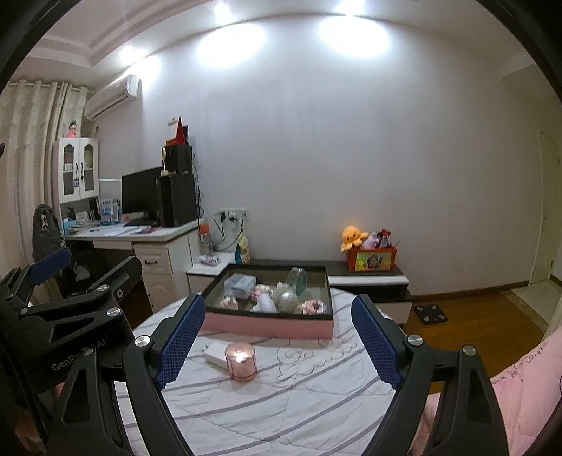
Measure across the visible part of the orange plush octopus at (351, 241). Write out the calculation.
Real size ≈ 15.5 cm
Endpoints: (347, 250), (358, 228)
Size in pixels = √((358 − 347)² + (250 − 228)²) = 25 px
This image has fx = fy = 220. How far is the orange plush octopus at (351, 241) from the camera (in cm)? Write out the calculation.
Distance from the camera = focal length × real size ÷ size in pixels = 220 × 15.5 ÷ 25 = 136.4 cm
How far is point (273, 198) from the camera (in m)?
1.503
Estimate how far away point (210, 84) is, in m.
1.341
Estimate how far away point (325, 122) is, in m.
1.312
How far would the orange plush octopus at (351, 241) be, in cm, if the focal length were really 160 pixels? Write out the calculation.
Distance from the camera = focal length × real size ÷ size in pixels = 160 × 15.5 ÷ 25 = 99.2 cm
